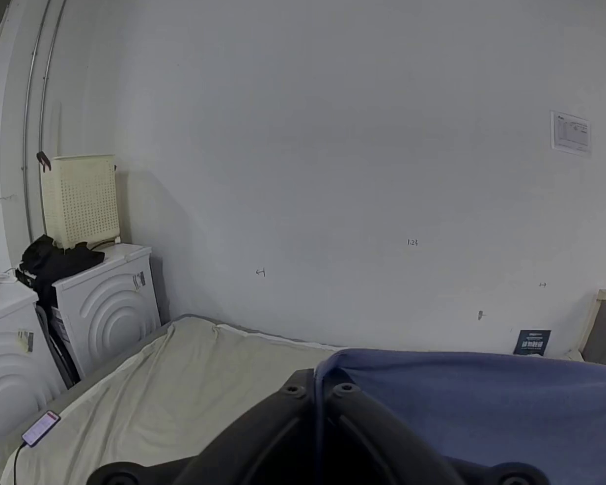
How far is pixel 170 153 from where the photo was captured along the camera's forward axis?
4.149 ft

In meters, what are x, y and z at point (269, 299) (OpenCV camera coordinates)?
(-0.154, 0.264, 1.265)

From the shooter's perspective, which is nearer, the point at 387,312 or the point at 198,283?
the point at 387,312

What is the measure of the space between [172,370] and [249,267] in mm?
565

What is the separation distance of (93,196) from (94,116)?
0.71m

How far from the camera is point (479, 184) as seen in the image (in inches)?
35.23

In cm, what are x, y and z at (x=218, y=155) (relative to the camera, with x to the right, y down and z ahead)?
(-38.1, -39.3, 118.3)

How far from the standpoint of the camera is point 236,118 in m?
1.12

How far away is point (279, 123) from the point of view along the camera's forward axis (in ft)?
3.50

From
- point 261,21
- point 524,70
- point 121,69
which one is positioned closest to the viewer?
point 524,70

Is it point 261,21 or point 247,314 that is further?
point 247,314

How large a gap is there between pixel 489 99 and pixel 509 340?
39.63 inches

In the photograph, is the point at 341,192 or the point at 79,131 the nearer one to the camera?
the point at 341,192

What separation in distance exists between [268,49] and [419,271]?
43.82 inches

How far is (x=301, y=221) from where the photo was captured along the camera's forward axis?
1.14 metres

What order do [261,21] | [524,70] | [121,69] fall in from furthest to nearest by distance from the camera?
1. [121,69]
2. [261,21]
3. [524,70]

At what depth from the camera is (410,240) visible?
1.02 meters

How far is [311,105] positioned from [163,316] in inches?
55.87

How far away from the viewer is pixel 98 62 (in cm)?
129.0

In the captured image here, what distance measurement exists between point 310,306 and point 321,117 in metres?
0.79

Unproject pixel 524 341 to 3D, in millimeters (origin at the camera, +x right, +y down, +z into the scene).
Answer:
(990, 440, 939)

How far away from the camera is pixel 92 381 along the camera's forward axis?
0.75 meters

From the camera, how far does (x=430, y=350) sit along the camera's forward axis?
1084mm
